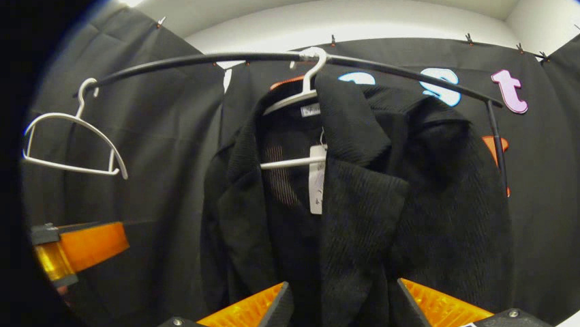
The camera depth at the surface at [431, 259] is 14.5 cm.
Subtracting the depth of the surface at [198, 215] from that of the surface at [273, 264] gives -75.6 cm.
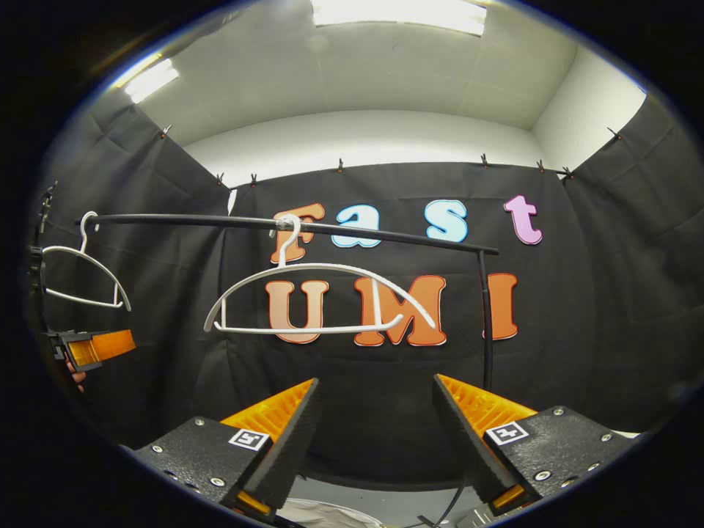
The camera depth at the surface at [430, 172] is 100.8 cm.
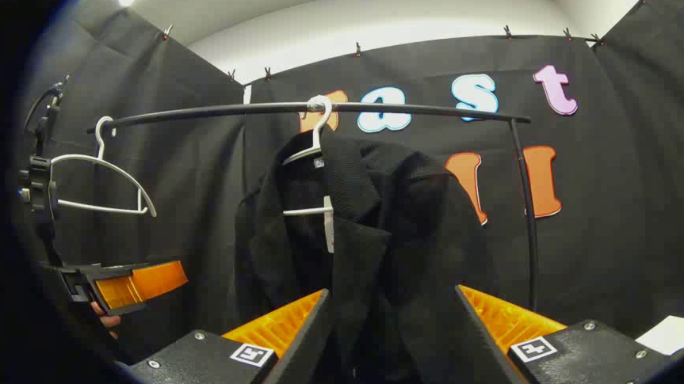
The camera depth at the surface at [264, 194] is 37.9 cm.
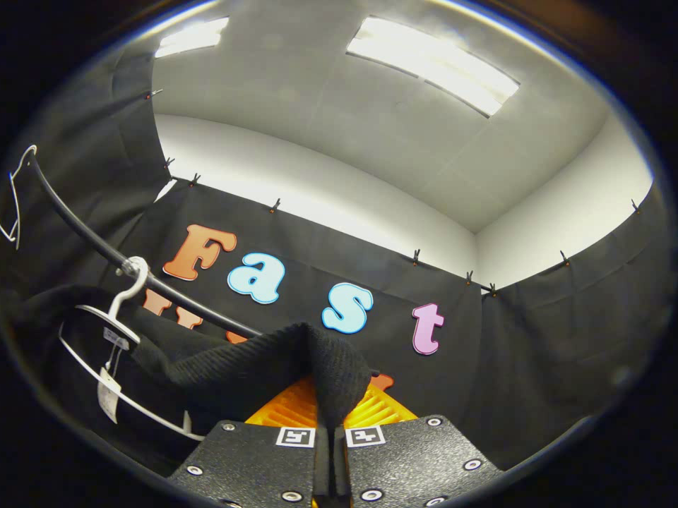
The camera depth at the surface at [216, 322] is 24.4 cm.
